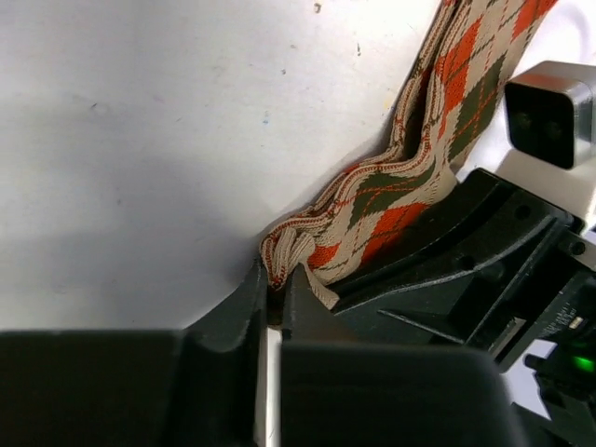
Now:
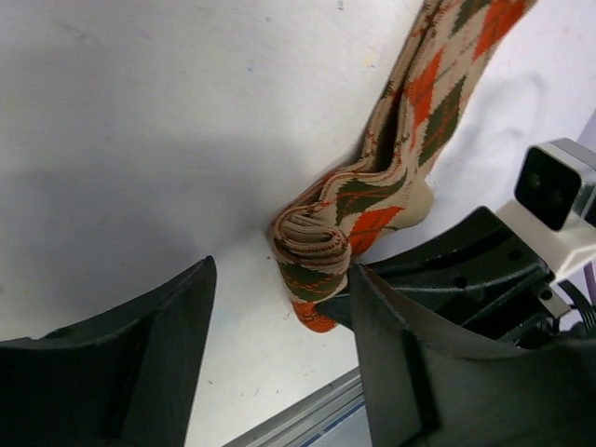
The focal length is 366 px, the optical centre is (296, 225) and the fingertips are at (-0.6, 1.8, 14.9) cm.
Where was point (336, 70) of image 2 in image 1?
[354, 114]
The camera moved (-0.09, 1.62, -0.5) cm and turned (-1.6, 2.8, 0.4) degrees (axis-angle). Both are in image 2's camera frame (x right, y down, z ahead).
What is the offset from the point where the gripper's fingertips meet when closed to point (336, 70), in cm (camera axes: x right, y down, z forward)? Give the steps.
In image 1: (354, 114)
Lens distortion: small
With the camera's turn undone = (354, 114) rotated by (1.6, -2.8, -0.4) degrees = (335, 103)
Shift in y = 103 - 70 = 33 px
Pixels from centre = 103 - 225 = -122 px
Depth = (focal length * move down - pixels from centre * move ahead) / shift = (366 * 1.62 - (-122) * (-0.5)) / 33 = (592.92 - 61) / 33 = 531.92 / 33 = 16.1 cm
Right of the camera = (x - centre x) * depth / focal length = (336 - 296) * 16.1 / 366 = 1.8 cm
Down from the camera = (y - centre y) * depth / focal length = (70 - 225) * 16.1 / 366 = -6.8 cm
Offset = (right, down, depth) - fingertips = (1.8, -6.8, 16.1) - (-0.6, 1.8, 14.9) = (2.4, -8.6, 1.2) cm
If I closed now, would that point be between the fingertips? no
